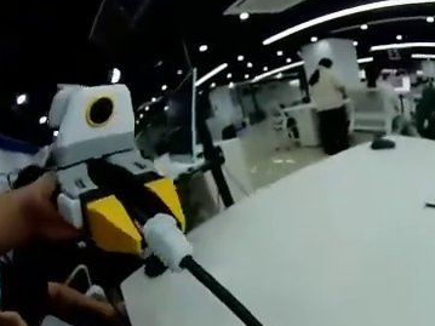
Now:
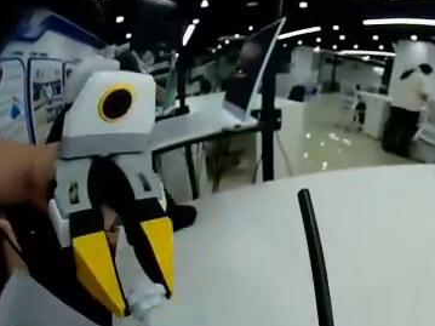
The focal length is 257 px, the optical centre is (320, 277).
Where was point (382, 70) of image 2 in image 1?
[298, 82]
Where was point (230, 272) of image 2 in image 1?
[225, 274]
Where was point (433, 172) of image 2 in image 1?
[367, 148]
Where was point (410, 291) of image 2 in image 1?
[372, 234]
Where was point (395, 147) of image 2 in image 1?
[337, 148]
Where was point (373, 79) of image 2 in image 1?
[293, 93]
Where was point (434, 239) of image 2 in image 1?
[381, 194]
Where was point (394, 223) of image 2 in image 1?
[344, 196]
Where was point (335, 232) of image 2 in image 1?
[297, 219]
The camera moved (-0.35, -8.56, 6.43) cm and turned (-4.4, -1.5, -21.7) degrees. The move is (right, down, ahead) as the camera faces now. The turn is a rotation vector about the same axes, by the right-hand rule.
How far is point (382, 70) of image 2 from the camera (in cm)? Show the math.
Match in image 1: (298, 82)
Lens distortion: too large to triangulate
Depth ~ 405.0 cm
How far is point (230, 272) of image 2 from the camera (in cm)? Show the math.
Match in image 1: (225, 274)
Lens distortion: too large to triangulate
Depth ~ 35.2 cm
